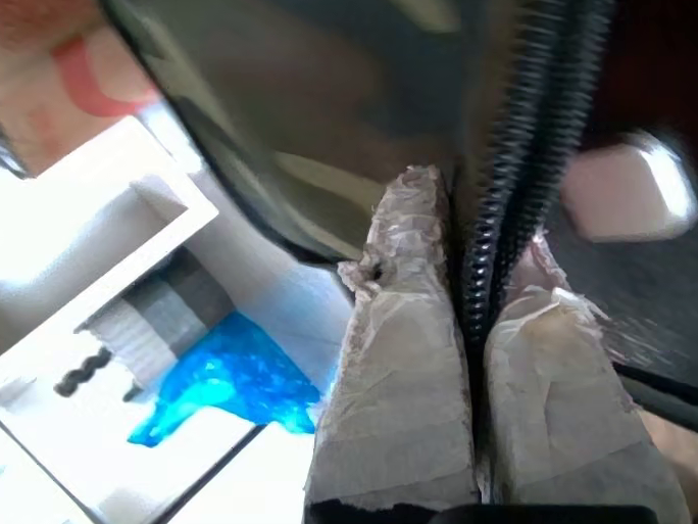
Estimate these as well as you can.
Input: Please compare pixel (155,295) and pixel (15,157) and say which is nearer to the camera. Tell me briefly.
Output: Should be pixel (15,157).
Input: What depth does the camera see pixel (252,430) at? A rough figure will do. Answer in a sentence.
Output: Its depth is about 1.8m.
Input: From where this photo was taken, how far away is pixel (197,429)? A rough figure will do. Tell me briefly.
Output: About 1.8m from the camera.
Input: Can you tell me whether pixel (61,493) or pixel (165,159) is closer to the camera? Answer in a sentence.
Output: Pixel (165,159) is nearer the lens.
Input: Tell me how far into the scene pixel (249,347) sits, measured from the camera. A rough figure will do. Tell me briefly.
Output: Close to 1.8m.
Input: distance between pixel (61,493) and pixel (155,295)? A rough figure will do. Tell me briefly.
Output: Approximately 0.5m.
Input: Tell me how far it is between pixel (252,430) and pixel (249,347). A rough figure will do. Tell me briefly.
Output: About 0.2m apart.
